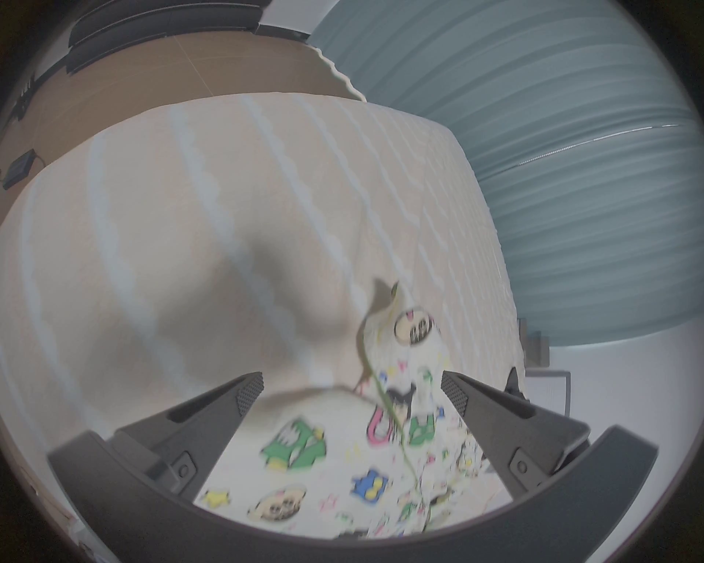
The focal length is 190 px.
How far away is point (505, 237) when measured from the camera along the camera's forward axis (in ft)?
3.48

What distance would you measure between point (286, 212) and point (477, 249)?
57.4cm

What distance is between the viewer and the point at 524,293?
1.19m

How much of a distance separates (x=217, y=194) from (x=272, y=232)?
0.171 ft

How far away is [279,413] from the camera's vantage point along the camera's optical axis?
0.12m

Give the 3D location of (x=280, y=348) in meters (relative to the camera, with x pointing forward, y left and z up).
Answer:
(0.129, 0.053, -0.049)

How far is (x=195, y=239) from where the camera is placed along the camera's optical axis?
10.3 centimetres

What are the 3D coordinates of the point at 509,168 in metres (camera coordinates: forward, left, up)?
(0.805, -0.917, 0.661)

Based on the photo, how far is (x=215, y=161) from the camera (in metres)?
0.11

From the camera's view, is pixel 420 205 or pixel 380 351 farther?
pixel 420 205

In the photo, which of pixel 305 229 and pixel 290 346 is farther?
pixel 305 229

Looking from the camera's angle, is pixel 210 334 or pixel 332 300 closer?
pixel 210 334

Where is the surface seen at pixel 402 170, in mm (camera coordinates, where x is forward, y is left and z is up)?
(289, -84, 188)

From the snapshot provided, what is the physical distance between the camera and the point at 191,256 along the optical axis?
0.10m

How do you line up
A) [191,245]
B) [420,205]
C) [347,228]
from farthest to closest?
[420,205], [347,228], [191,245]

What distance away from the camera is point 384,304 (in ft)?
0.67

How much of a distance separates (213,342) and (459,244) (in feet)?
1.52

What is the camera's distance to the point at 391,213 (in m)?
0.24

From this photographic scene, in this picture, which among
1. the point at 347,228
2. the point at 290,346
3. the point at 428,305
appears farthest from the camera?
the point at 428,305

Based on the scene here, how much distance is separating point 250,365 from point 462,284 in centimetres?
39.9

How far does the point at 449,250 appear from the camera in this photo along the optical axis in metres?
0.35

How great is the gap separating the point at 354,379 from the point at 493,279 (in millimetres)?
708

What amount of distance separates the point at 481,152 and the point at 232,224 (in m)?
1.34
